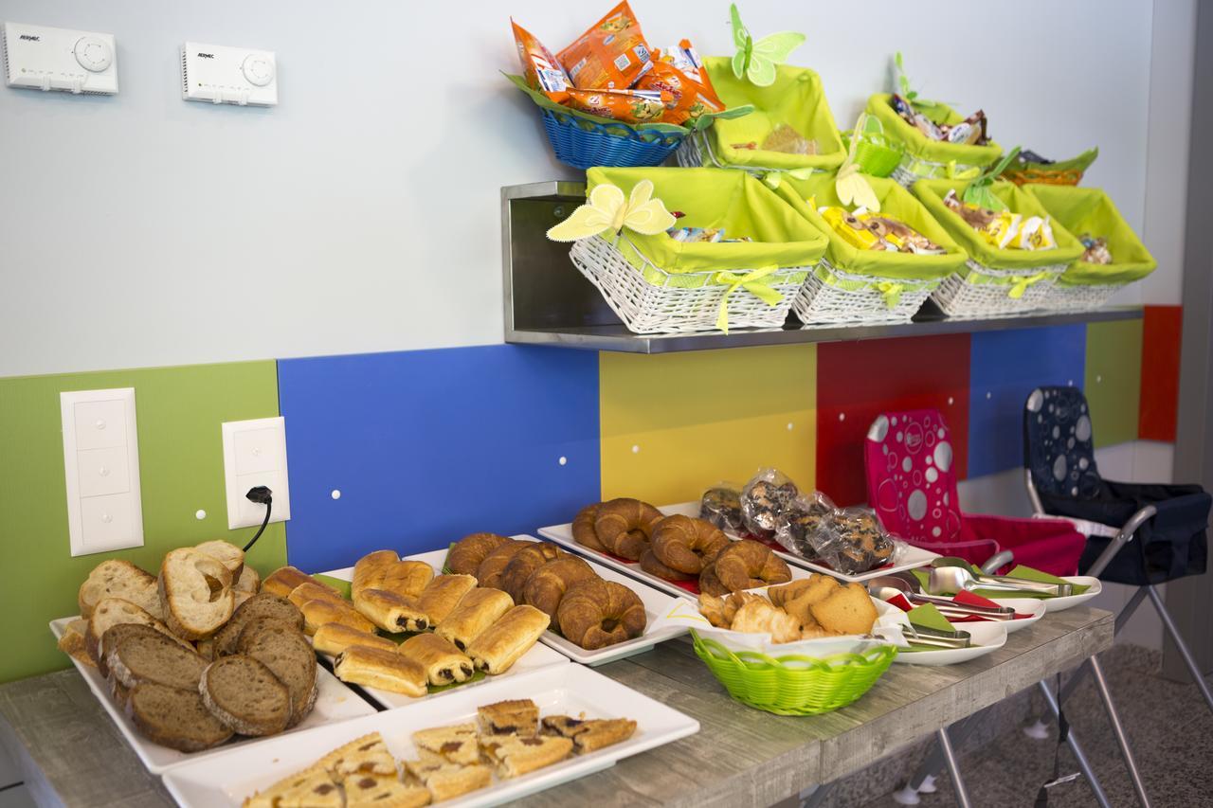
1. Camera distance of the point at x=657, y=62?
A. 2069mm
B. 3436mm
A.
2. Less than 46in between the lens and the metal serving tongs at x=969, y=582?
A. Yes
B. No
B.
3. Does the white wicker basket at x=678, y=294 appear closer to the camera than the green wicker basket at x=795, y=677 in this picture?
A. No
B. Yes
A.
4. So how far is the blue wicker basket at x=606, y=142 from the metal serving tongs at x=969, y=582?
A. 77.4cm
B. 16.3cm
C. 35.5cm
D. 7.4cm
A.
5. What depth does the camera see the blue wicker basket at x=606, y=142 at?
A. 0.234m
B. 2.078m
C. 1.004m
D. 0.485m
B.
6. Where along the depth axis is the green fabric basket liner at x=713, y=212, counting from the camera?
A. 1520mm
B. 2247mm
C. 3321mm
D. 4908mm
B.
